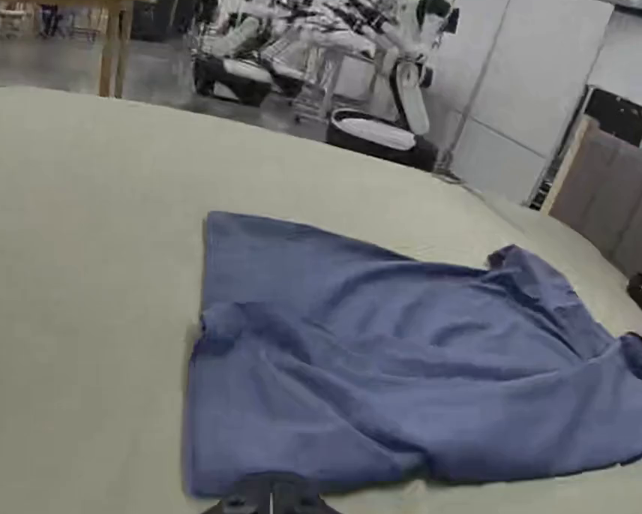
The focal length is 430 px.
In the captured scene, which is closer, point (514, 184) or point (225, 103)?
point (514, 184)

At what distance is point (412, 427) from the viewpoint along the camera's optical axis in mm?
281

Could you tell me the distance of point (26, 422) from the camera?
0.20m

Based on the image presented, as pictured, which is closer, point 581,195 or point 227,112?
point 581,195

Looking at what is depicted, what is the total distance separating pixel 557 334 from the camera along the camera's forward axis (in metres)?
0.54

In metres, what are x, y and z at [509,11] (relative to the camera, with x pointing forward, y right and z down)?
(2.943, 1.576, -2.004)

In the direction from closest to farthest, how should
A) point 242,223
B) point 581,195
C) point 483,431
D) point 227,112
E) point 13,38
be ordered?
point 483,431 → point 242,223 → point 581,195 → point 227,112 → point 13,38

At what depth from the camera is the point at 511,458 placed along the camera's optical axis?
11.37 inches

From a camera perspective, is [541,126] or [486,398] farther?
[541,126]

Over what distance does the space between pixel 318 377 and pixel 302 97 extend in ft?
16.19

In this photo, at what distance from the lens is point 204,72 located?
337.0 centimetres

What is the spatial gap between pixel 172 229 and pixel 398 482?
0.34m

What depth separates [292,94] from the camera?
4.74 m

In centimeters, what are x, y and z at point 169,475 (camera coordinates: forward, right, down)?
(20.5, -8.3, 12.1)

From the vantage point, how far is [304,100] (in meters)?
4.67

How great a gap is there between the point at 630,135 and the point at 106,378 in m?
4.70

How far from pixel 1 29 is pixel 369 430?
704.0 centimetres

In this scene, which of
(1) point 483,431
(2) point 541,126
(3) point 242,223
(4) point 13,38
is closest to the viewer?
(1) point 483,431

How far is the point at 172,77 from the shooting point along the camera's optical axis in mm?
4173

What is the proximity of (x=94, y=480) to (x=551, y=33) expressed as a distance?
3493mm

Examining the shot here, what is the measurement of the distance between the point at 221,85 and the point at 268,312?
3.57 meters

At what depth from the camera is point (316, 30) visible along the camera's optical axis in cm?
419.2

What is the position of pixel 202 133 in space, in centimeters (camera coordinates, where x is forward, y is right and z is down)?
(84.9, -24.2, -26.3)
